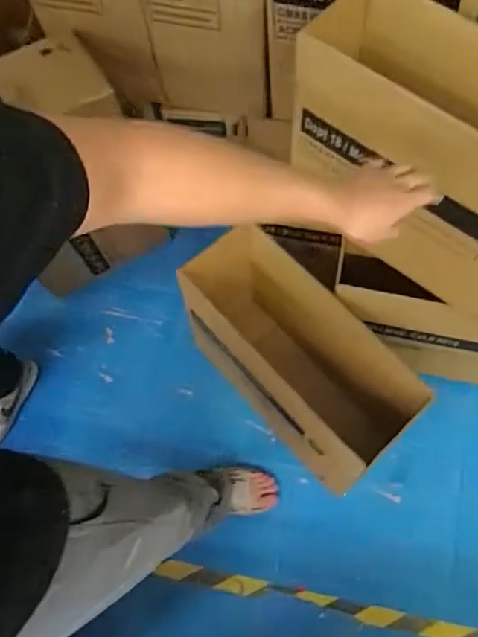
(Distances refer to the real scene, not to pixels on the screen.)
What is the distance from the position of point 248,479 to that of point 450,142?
33.25 inches

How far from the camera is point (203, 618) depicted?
1.148m

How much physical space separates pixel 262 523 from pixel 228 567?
124 millimetres

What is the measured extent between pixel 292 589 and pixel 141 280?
90.0cm

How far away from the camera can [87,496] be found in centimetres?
59.5

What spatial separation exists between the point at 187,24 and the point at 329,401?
87.8cm

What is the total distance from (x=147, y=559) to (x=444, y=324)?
28.37 inches

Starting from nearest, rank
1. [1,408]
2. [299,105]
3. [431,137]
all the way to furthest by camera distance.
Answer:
[431,137]
[299,105]
[1,408]

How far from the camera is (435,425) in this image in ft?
4.110

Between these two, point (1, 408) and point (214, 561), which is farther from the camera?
point (1, 408)

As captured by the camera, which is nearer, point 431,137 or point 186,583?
point 431,137

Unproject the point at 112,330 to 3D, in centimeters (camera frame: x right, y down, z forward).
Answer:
(-34.0, 4.1, 147.1)

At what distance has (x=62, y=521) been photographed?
0.577 metres

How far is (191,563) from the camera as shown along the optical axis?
3.900 feet

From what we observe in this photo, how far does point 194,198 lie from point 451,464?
3.544ft

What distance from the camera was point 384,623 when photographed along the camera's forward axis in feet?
3.597

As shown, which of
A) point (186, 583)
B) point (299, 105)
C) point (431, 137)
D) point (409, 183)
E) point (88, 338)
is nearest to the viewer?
point (409, 183)

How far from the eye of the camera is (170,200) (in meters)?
0.419

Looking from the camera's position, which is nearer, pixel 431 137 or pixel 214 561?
pixel 431 137

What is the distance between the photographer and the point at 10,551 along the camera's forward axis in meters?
0.570

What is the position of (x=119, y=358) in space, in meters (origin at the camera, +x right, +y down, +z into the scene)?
(-0.320, 0.116, 1.455)

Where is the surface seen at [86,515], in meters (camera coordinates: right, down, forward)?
(-0.167, 0.220, 0.582)

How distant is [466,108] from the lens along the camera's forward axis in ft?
2.949
